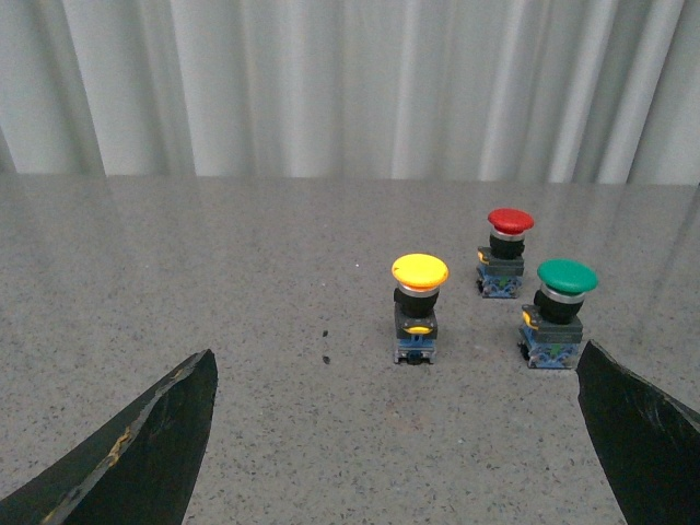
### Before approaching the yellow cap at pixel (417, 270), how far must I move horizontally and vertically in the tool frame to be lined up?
Move 37 mm right and 79 mm down.

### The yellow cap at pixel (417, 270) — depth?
About 295 mm.

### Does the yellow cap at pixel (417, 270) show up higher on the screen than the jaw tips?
Yes.

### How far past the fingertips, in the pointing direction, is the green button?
Roughly 172 mm ahead of the tips.

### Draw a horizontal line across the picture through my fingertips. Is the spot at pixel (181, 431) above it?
No.

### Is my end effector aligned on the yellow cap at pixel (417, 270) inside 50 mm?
No

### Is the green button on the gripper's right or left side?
My answer: right.

